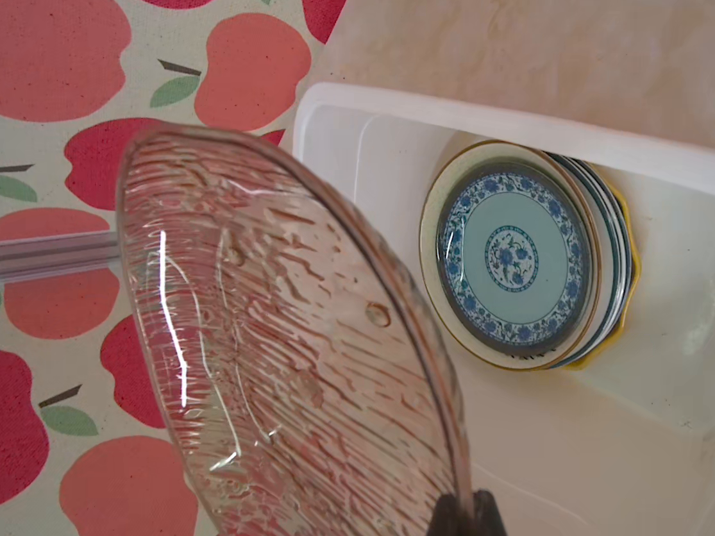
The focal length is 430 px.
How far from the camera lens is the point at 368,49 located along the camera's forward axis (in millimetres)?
521

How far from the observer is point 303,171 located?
0.373 ft

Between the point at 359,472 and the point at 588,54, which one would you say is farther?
the point at 588,54

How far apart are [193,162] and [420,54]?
390 mm

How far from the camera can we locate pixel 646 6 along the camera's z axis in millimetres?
271

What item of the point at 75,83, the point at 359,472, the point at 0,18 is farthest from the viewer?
the point at 75,83

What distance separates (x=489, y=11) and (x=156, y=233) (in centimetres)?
35.7

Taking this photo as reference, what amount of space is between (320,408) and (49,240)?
74.3cm

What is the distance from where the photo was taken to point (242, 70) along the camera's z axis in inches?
23.87

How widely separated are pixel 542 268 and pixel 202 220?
0.265 meters

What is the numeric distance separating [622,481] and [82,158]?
69.6cm

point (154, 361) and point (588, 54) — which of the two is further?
point (588, 54)

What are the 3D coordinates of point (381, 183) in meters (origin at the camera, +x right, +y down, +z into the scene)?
(0.024, -0.068, 0.376)

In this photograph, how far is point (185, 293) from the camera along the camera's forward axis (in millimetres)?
157

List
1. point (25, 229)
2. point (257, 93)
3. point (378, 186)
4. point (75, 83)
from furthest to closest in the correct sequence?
point (25, 229), point (257, 93), point (75, 83), point (378, 186)

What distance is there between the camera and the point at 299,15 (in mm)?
556

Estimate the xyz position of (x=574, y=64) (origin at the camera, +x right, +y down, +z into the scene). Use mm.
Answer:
(177, -157, 320)

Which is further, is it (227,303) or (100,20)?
(100,20)

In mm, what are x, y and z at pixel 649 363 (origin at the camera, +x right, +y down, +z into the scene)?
(241, 75, 309)

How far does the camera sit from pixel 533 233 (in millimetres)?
323

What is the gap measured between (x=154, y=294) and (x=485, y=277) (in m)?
0.275

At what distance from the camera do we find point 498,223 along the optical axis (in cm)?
34.9

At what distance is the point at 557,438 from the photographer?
0.301 m
